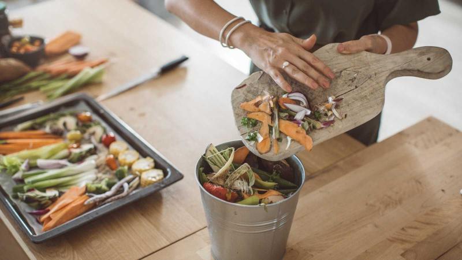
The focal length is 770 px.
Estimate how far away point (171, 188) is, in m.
1.46
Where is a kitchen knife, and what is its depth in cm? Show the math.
Pixel: (144, 78)
Endpoints: (97, 100), (187, 58)
Apparent span = √((187 - 97)² + (100 - 58)²) = 99 px
Real span ≈ 23.6 cm
Distance = focal length × real span / apparent span = 770 × 23.6 / 99 = 183.6 cm
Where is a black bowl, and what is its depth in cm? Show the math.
Pixel: (26, 56)
Endpoints: (2, 41), (44, 56)
Apparent span = √((44 - 2)² + (56 - 41)²) = 45 px
Real span ≈ 11.2 cm
Distance = focal length × real span / apparent span = 770 × 11.2 / 45 = 191.6 cm
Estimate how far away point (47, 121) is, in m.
1.65
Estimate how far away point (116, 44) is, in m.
2.02
